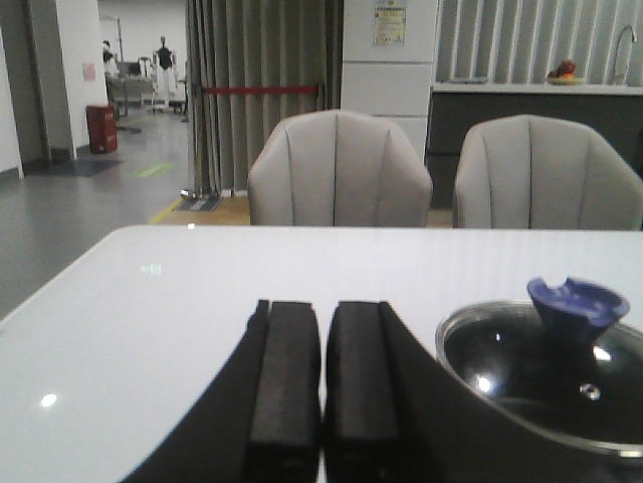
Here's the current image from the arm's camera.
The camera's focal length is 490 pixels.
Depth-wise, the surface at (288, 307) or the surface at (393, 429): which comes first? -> The surface at (393, 429).
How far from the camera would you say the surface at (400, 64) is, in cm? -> About 273.9 centimeters.
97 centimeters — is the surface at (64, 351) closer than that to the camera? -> Yes.
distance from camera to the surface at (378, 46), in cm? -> About 272.4 centimeters.
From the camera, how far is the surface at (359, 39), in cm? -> About 272.3 centimeters.
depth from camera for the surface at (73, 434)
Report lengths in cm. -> About 38.5 centimeters.
